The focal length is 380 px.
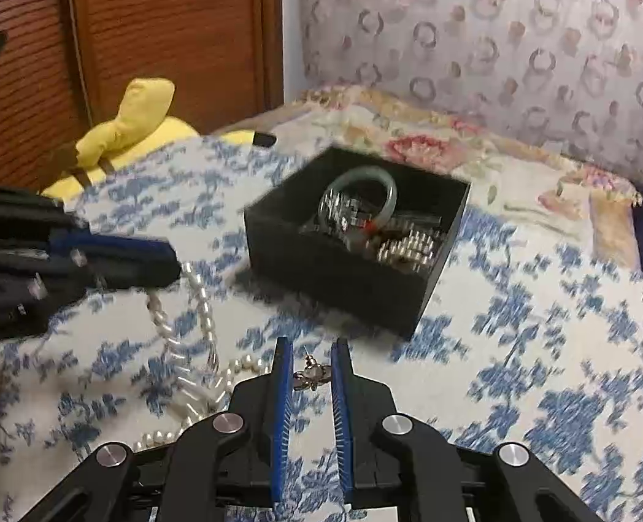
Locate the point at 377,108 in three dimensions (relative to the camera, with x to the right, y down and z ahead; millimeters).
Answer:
(213, -578, 1344)

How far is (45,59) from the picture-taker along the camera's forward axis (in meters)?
0.614

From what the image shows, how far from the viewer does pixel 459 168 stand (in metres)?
1.053

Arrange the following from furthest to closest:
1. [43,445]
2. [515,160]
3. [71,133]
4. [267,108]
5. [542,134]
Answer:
[542,134], [267,108], [515,160], [71,133], [43,445]

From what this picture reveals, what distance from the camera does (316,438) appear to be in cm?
18.8

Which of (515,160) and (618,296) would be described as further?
(515,160)

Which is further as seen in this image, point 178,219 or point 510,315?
point 178,219

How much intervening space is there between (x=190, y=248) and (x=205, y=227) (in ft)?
0.104

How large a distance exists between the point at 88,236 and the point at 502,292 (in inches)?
10.87

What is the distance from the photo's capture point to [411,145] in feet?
3.820

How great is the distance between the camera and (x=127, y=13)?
0.725 meters

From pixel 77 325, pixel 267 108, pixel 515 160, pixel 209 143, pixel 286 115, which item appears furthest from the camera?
pixel 267 108

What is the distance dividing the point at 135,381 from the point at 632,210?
1332 millimetres

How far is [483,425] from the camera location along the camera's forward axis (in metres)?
0.190

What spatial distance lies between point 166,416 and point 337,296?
0.435 ft

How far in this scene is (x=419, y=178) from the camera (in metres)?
0.302

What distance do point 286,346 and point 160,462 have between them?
56mm

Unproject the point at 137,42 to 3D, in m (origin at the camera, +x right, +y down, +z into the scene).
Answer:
(-0.487, -0.582, 0.797)

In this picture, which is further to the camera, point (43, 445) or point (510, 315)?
point (510, 315)

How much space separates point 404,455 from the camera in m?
0.071

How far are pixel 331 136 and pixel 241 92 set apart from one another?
0.413 m

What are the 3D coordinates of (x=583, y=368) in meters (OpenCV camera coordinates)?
(0.186, 0.076, 0.212)

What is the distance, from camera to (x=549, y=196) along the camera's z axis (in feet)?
3.124
